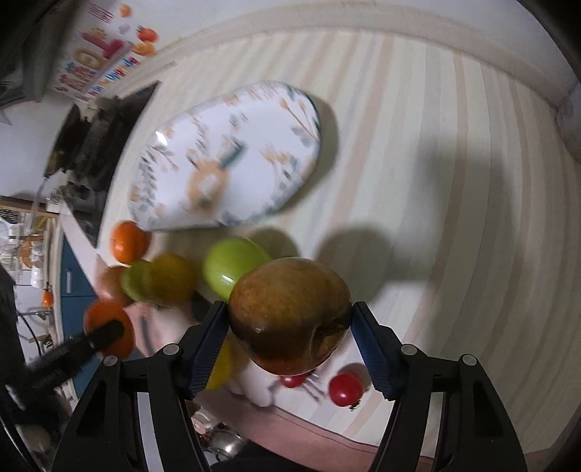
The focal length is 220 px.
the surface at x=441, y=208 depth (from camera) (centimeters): 16
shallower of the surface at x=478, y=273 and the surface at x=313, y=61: surface at x=478, y=273
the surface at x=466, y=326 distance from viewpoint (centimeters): 14
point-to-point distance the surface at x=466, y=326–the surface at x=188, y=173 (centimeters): 34
